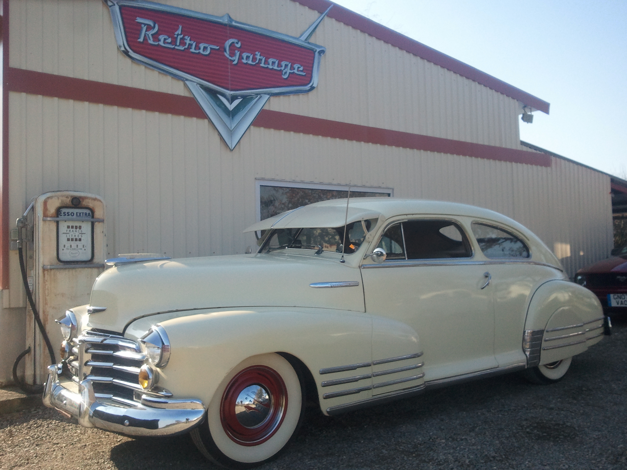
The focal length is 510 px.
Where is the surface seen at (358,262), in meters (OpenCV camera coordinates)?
(0.31, 0.19, 3.54)

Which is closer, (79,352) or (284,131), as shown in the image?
(79,352)

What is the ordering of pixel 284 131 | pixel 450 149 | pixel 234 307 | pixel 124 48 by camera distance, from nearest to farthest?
1. pixel 234 307
2. pixel 124 48
3. pixel 284 131
4. pixel 450 149

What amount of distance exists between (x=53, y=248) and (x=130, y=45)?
2487mm

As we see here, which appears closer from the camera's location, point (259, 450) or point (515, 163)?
point (259, 450)

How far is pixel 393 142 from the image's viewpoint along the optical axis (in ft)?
26.0

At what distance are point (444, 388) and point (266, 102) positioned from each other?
4.14 m

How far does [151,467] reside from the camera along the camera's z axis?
2.98m

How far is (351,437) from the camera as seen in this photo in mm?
3406

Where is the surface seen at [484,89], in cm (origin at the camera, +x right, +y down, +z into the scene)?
(314, -268, 938)

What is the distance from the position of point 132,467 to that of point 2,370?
259 cm

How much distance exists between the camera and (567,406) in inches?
156

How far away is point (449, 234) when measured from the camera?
13.5ft

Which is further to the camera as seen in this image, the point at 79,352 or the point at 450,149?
the point at 450,149

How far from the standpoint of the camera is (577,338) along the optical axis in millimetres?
4512

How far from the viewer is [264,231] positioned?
514cm

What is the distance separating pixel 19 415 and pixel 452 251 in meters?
3.77

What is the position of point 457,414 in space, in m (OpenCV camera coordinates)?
(1.08, 1.35, 3.84)

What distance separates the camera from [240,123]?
252 inches

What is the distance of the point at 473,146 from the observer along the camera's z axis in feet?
29.6

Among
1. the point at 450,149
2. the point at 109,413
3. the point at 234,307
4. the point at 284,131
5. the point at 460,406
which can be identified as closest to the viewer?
the point at 109,413

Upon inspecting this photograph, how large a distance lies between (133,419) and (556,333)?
3.48m

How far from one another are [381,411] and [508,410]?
3.15ft
